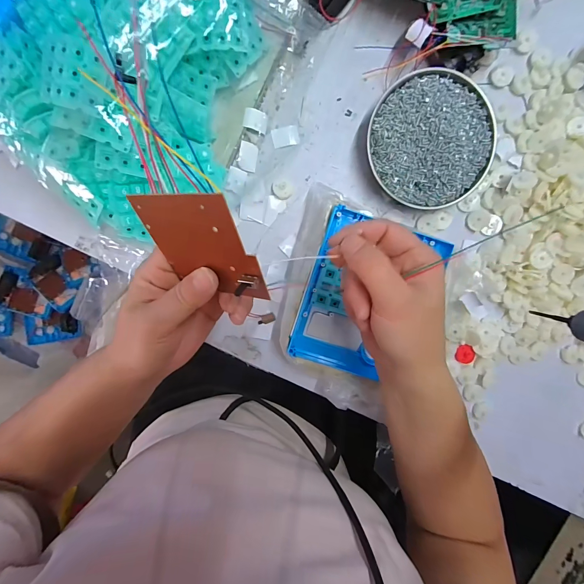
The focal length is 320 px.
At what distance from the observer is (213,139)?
13.48 inches

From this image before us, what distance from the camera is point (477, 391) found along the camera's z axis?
15.12 inches

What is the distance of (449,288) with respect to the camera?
13.43 inches

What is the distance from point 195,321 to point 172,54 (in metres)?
0.228

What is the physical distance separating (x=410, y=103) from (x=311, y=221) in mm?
154

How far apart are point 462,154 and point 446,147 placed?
0.059ft

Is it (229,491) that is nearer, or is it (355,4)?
(229,491)

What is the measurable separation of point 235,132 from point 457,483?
0.401m

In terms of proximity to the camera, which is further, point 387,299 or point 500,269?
point 500,269

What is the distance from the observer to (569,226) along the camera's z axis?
1.136 ft

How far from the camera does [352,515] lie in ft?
0.829

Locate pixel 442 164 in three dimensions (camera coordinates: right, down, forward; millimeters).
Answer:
(158, -133, 332)

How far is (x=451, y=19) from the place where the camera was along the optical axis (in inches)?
12.13

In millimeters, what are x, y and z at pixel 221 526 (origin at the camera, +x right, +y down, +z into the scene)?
(-48, 161, 215)

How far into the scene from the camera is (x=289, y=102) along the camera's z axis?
35.1 centimetres

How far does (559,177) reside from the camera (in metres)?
0.346

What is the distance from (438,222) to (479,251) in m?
0.061

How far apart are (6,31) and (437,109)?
382 millimetres

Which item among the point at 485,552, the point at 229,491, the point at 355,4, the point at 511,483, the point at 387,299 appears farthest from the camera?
the point at 511,483

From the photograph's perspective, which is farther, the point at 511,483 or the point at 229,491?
the point at 511,483

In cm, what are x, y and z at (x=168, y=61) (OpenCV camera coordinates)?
(-10.5, -19.6, 27.5)

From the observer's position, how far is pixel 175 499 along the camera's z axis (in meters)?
0.218

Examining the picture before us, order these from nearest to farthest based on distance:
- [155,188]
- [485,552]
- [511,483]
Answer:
[155,188], [485,552], [511,483]
